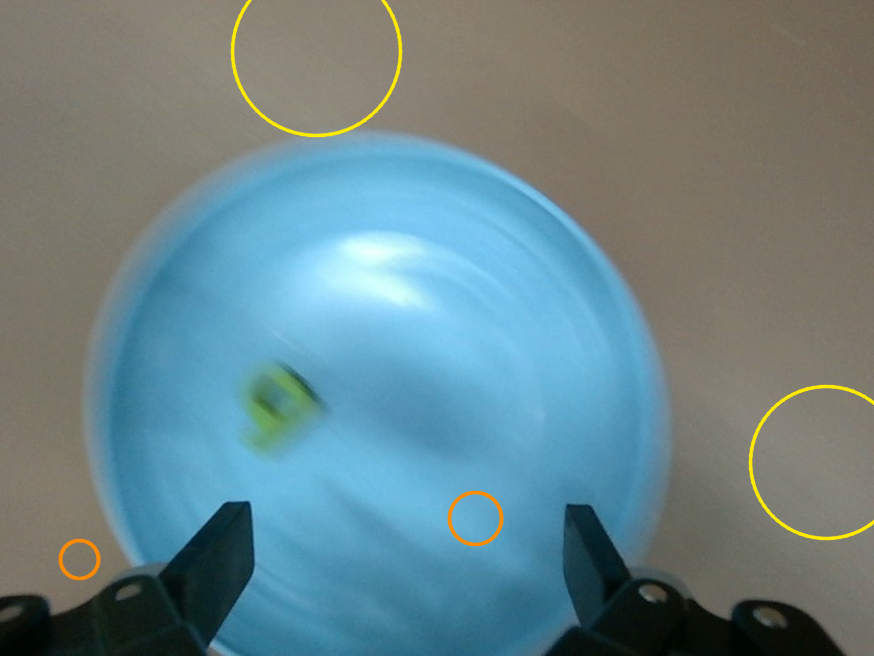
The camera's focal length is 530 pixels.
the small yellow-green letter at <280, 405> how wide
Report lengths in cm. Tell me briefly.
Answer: In reality, the small yellow-green letter at <280, 405> is 2.6 centimetres wide.
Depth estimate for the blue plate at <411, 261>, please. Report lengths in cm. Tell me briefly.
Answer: The camera is separated from the blue plate at <411, 261> by 19.9 centimetres.
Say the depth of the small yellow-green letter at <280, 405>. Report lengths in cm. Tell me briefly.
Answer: The distance between the lens and the small yellow-green letter at <280, 405> is 20.4 centimetres.
